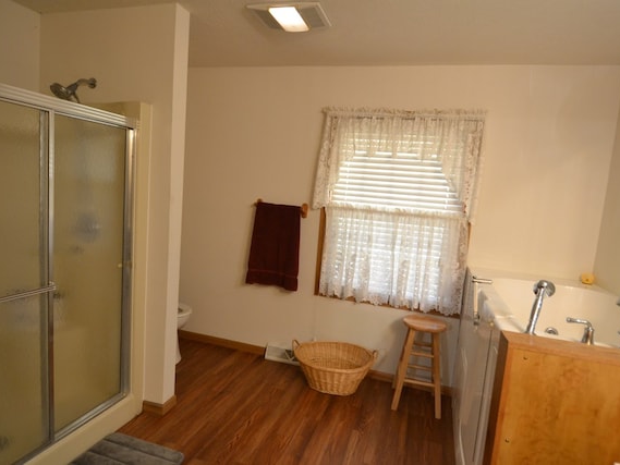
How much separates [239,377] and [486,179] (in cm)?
220

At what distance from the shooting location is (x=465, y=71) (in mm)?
2328

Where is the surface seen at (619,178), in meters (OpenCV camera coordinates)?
(1.83, -0.32, 2.05)

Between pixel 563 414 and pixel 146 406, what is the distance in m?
2.08

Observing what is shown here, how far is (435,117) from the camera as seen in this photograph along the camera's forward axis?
235cm

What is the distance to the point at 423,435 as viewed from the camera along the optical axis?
6.69 feet

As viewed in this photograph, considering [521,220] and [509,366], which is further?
[521,220]

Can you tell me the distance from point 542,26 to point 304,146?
157 cm

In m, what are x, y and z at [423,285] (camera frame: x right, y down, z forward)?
(0.79, 0.37, 2.46)

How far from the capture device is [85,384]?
6.28 feet

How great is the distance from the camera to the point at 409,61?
92.7 inches

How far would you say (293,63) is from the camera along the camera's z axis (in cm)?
260

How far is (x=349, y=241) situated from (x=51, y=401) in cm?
189

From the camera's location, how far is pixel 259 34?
7.01 feet

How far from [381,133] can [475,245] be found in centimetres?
101

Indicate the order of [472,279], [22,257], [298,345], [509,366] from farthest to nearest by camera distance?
1. [298,345]
2. [472,279]
3. [22,257]
4. [509,366]

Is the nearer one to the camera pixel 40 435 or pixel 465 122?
pixel 40 435

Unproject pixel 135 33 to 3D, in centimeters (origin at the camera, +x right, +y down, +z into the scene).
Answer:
(-92, -106, 192)

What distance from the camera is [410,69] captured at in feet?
7.95

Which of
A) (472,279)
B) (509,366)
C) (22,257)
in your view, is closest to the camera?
(509,366)

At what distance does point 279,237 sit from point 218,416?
126 cm

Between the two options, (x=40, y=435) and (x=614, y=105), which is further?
(x=614, y=105)

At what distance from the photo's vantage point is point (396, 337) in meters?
2.59
